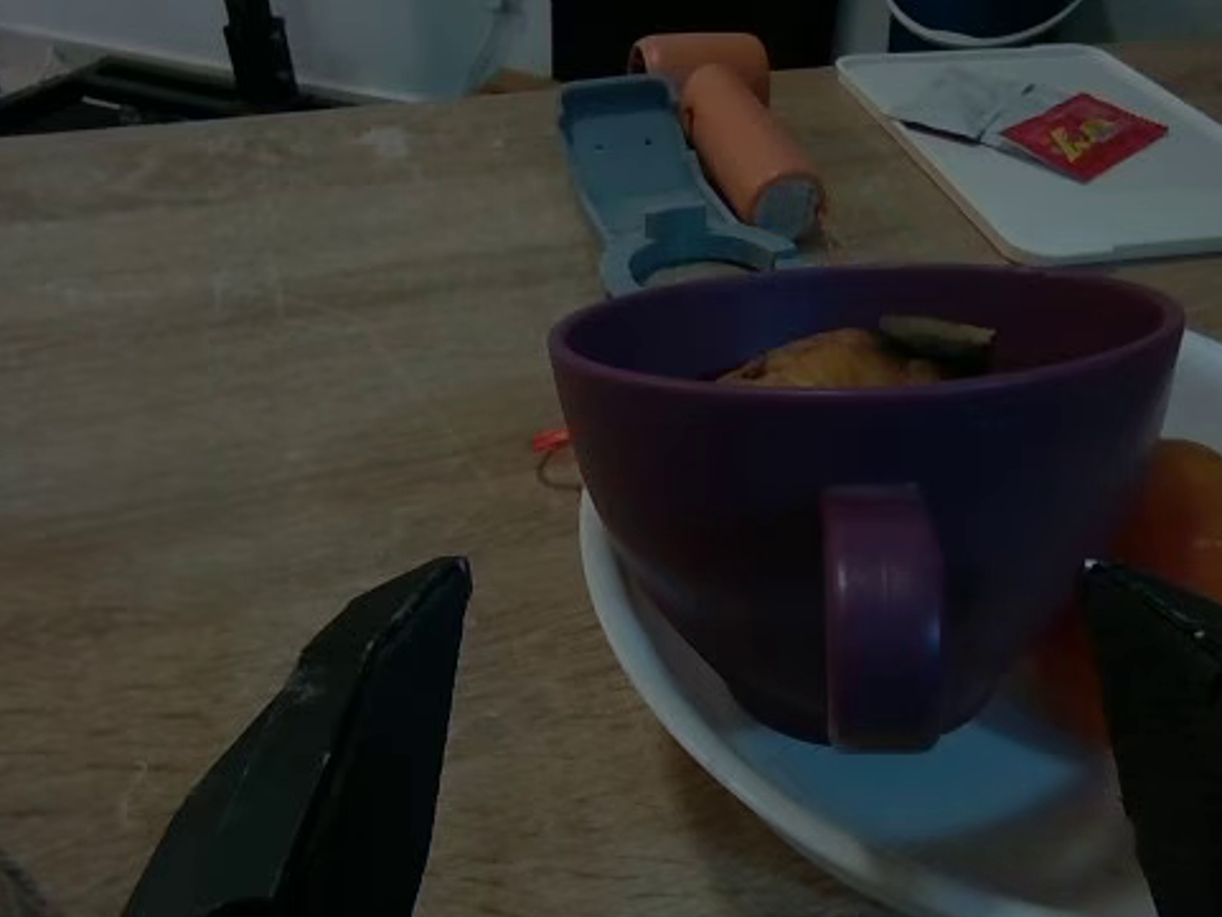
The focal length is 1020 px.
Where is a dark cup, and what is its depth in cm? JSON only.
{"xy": [862, 552], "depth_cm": 11.4}
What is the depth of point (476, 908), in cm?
17.6
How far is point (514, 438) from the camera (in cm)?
28.4
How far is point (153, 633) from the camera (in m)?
0.22
